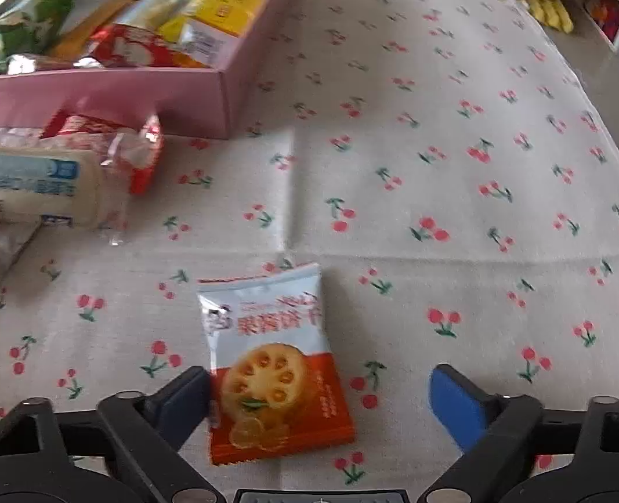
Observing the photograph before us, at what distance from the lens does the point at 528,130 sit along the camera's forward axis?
0.728ft

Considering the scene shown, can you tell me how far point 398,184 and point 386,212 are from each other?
1.9cm

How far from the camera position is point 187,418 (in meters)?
0.109

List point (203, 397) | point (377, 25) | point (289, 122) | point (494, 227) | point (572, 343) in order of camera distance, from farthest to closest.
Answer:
point (377, 25) → point (289, 122) → point (494, 227) → point (572, 343) → point (203, 397)

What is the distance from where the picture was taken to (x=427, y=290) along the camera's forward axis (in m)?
0.174

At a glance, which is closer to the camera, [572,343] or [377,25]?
[572,343]

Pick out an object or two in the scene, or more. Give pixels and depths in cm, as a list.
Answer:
- small orange-and-white biscuit packet [275, 366]: 14.2 cm
- red wrapper [131, 140]: 19.6 cm
- pink box [90, 94]: 20.0 cm
- white cake pack [20, 181]: 16.5 cm

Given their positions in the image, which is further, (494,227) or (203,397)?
(494,227)

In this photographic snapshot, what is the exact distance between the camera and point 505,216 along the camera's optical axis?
193 millimetres

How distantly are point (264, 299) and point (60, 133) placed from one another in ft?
0.459

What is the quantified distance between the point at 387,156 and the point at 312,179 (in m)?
0.041

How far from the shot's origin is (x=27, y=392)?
14.7 centimetres

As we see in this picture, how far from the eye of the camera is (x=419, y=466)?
137 millimetres

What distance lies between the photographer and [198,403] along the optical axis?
11.8cm

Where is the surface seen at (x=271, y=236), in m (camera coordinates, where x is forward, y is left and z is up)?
(0.188, 0.017, 0.007)

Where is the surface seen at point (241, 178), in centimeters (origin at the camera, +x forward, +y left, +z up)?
(20.5, 3.3, 3.5)

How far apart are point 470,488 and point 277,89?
232 millimetres

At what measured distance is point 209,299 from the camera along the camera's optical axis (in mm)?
163
